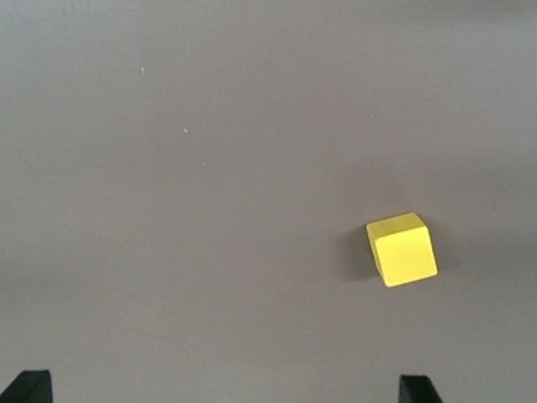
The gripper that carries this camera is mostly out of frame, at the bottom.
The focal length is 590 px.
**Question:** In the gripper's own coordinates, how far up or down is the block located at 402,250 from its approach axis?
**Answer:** Move 0.048 m down.

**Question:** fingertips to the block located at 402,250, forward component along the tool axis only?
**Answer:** The block located at 402,250 is 0.356 m ahead.

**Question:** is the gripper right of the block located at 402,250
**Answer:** no

